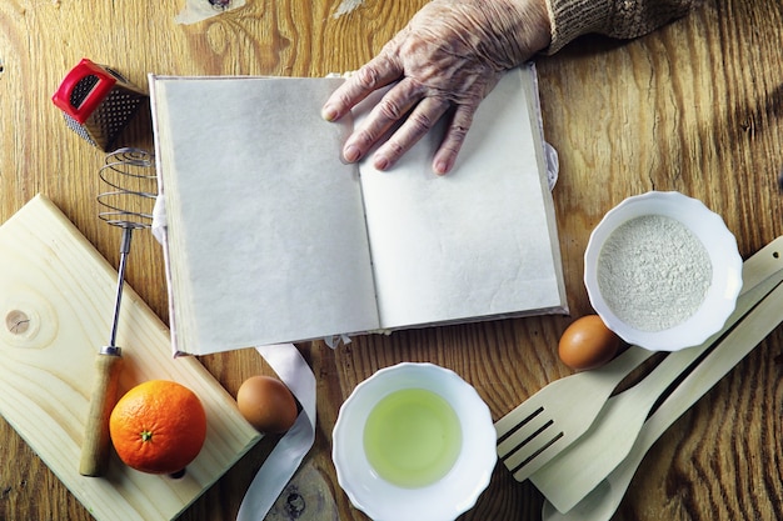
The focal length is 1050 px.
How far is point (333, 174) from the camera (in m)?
0.850
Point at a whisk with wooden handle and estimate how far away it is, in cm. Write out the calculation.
Location: (109, 356)
Opposite edges: (91, 474), (134, 149)
Size in pixels = sqrt((134 - 91)^2 + (474 - 149)^2) = 328 px
Actual size: about 28.6 cm
Depth = focal length * actual size / size in pixels = 1050 * 28.6 / 328 = 91.6 cm
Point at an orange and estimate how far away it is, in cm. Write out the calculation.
Location: (158, 426)
Opposite edges: (111, 441), (204, 412)
Size in pixels = sqrt((204 - 111)^2 + (441 - 412)^2) = 97 px
Actual size: about 7.7 cm
Depth = focal length * actual size / size in pixels = 1050 * 7.7 / 97 = 83.4 cm
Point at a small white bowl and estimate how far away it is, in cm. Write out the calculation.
Location: (714, 289)
Opposite edges: (643, 194), (698, 344)
Size in pixels = sqrt((698 - 643)^2 + (344 - 194)^2) = 160 px
Actual size: about 13.4 cm
Depth = focal length * actual size / size in pixels = 1050 * 13.4 / 160 = 87.9 cm
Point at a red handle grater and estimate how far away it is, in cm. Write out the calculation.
Location: (96, 103)
Opposite edges: (68, 74), (123, 128)
Size in pixels = sqrt((123 - 68)^2 + (128 - 74)^2) = 77 px
Actual size: about 6.4 cm
Depth = focal length * actual size / size in pixels = 1050 * 6.4 / 77 = 87.3 cm
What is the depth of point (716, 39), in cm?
93.0
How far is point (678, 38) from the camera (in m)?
0.929
